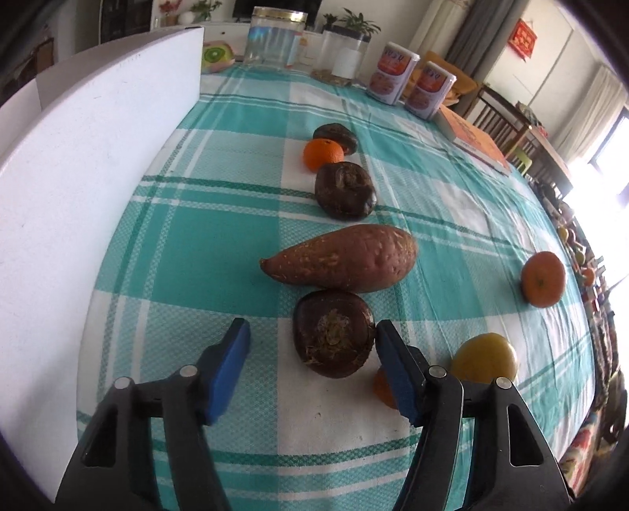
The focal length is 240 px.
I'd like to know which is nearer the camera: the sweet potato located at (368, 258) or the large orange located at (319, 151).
the sweet potato
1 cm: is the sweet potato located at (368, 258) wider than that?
yes
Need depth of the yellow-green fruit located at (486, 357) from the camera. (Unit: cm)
approx. 10.9 cm
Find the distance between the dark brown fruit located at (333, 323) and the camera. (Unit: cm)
approx. 11.2 cm
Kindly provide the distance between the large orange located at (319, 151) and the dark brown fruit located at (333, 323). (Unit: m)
approx. 0.140 m
